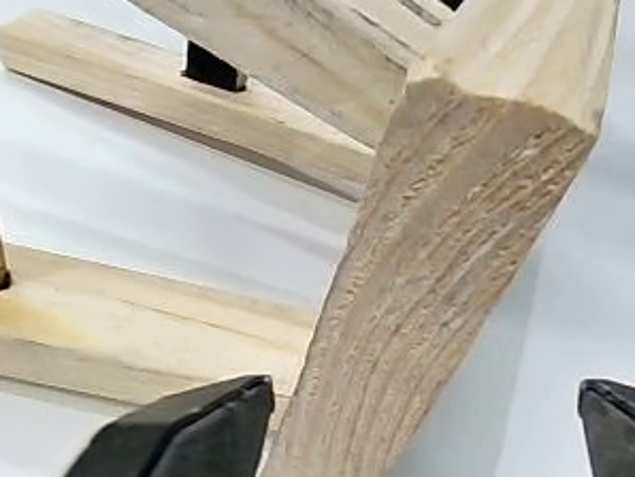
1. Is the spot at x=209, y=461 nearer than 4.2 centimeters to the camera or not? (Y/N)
N
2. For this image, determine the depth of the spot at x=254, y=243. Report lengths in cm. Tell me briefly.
27.0 centimeters.
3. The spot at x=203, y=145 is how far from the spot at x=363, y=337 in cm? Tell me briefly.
roughly 22.6 centimeters
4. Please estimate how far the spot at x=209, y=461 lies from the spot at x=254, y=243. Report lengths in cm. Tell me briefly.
Close to 19.3 centimeters.
